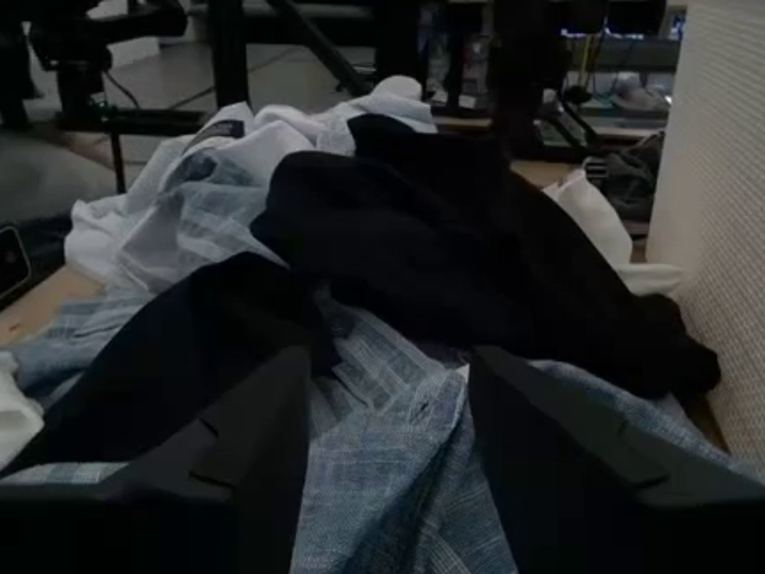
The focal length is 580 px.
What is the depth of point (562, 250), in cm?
27.2
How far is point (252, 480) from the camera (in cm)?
6.3
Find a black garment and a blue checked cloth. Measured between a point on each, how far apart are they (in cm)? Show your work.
Black garment: pixel (440, 243), depth ≈ 25.3 cm
Blue checked cloth: pixel (399, 523), depth ≈ 15.4 cm
Difference in the image plane ≈ 8.5 cm
Depth difference = 25.3 - 15.4 = 9.9 cm
Distance = √(difference in the image plane² + depth difference²) = √(8.5² + 9.9²) = 13.0 cm
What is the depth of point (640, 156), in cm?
57.1
